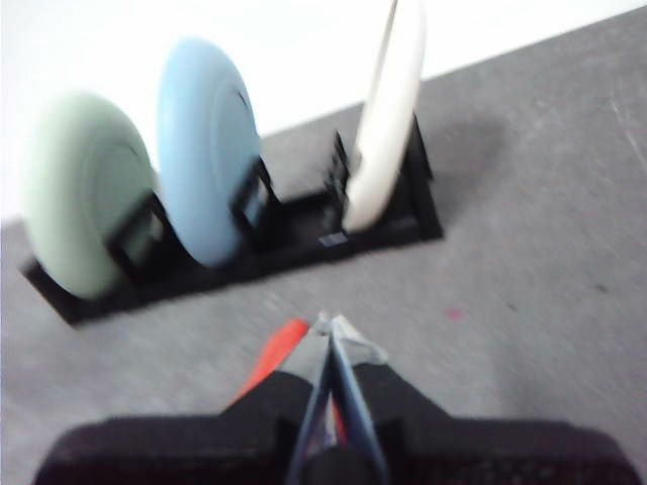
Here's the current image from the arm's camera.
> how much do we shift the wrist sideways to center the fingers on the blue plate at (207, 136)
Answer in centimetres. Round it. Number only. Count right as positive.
-9
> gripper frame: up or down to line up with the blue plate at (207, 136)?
up
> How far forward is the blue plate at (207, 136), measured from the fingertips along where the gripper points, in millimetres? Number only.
230
